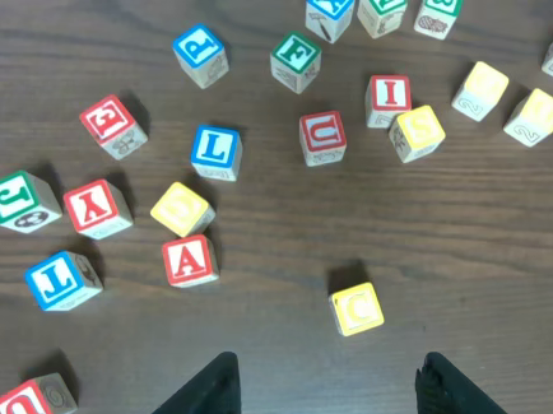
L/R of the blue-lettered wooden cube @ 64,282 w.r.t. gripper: left
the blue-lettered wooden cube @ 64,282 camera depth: 27.4 cm
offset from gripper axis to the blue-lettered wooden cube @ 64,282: left: 17.4 cm / down: 8.0 cm
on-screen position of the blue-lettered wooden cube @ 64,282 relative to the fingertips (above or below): above
